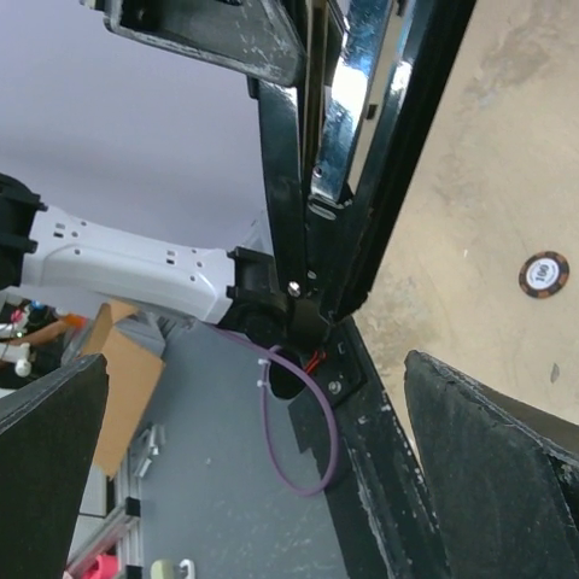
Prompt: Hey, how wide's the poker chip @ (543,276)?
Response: approximately 4.0cm

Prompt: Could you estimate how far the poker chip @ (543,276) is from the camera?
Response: approximately 42.2cm

